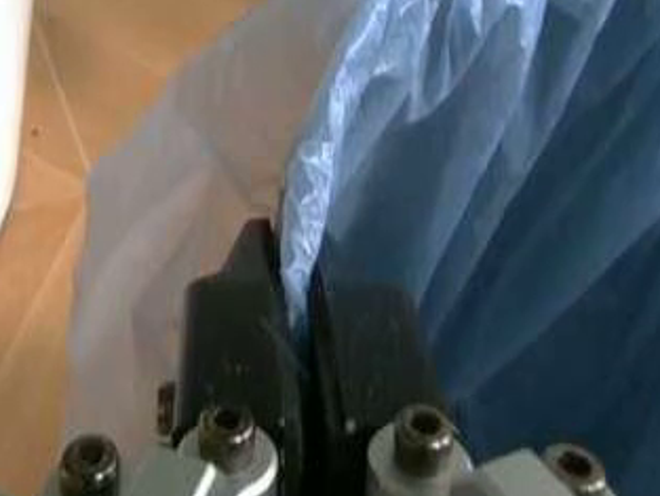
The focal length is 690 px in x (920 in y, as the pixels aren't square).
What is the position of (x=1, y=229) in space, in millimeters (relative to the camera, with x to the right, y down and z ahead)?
(-254, -11, 495)

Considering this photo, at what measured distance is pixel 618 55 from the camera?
0.668ft

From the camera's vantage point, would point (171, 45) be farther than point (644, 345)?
Yes

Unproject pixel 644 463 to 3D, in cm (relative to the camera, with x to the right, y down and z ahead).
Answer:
(10.8, 5.7, 25.4)

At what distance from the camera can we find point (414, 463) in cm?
8.8

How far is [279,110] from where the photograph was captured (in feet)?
0.472

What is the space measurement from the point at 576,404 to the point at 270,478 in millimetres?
194

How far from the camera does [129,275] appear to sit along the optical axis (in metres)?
0.159

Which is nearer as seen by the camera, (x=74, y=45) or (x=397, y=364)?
(x=397, y=364)

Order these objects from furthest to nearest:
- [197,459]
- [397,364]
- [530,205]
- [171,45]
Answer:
[171,45] → [530,205] → [397,364] → [197,459]

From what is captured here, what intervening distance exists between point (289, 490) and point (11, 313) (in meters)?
0.431

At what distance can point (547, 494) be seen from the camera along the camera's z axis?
0.076 metres

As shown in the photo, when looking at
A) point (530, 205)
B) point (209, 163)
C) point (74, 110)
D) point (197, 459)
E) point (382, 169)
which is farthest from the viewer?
point (74, 110)

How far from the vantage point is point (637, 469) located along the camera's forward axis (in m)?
0.256

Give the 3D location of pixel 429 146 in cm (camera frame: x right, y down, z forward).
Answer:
(2.6, -2.1, 19.0)

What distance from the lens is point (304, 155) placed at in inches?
4.64

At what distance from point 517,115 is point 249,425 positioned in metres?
0.136

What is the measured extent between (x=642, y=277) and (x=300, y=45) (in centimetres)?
14.9

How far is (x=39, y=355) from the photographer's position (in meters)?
0.458

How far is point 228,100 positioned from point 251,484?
0.084 m

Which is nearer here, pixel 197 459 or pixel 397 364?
pixel 197 459

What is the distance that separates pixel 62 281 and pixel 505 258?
0.369 meters

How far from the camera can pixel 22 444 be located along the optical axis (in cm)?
42.2
